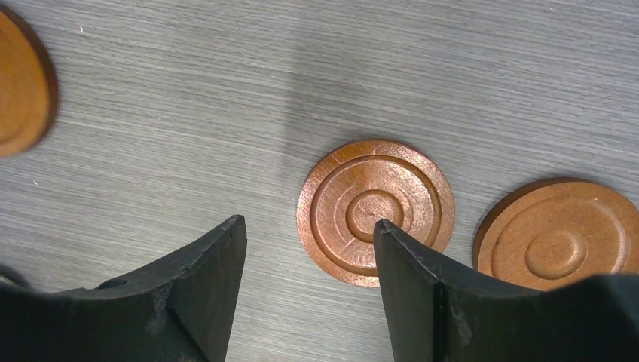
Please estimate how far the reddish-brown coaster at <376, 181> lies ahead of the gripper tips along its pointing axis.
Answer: roughly 2.5 in
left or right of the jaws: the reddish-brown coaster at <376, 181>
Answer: right
